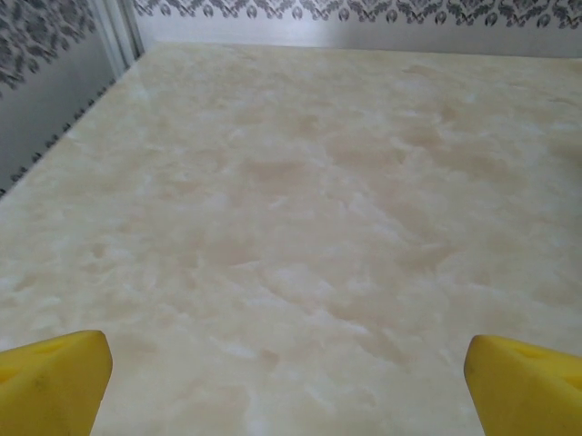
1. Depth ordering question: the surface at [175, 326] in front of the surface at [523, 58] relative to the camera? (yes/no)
Yes
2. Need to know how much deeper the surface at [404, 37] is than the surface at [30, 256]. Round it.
About 8 inches
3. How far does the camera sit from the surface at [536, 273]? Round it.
About 9 inches
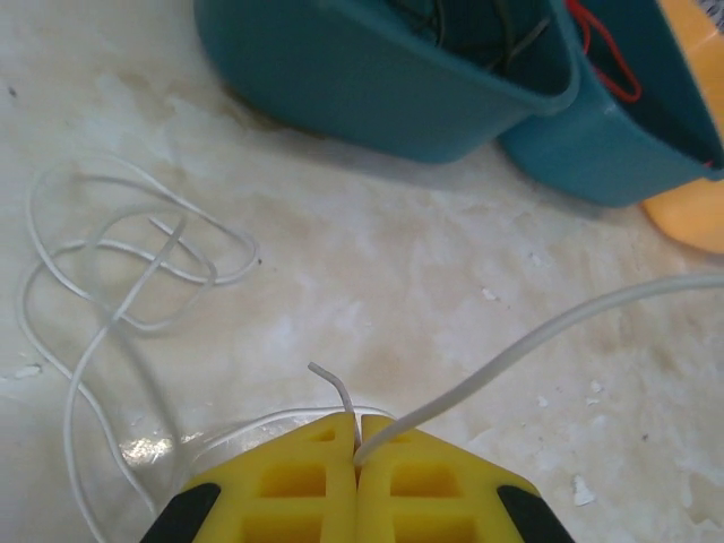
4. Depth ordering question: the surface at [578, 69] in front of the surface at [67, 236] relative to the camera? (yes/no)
No
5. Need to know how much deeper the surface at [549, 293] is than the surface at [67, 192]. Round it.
About 4 inches
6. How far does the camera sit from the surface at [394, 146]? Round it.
About 8 inches
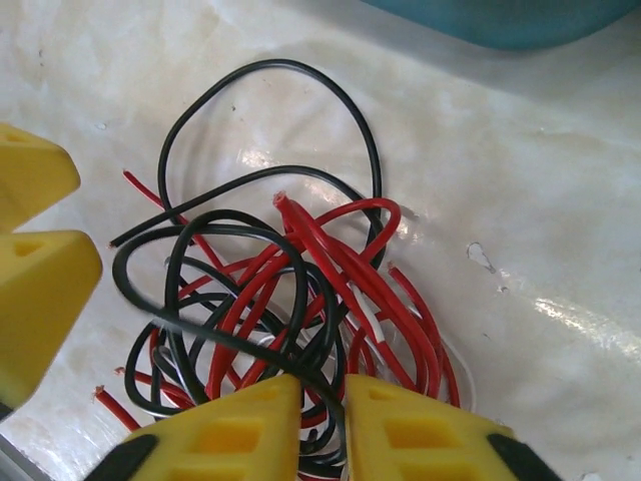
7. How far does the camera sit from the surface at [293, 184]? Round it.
About 6 inches
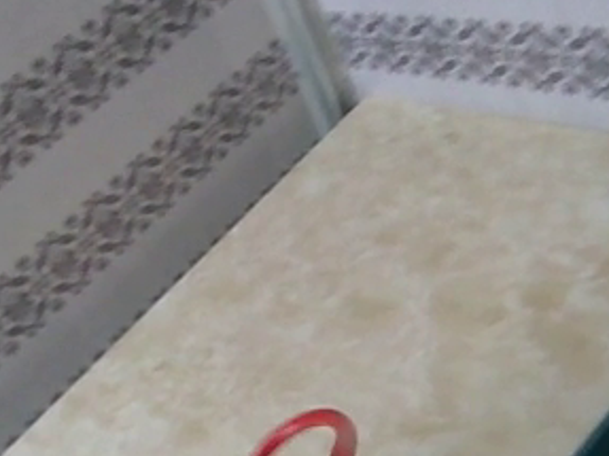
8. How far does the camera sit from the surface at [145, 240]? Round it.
About 34 inches
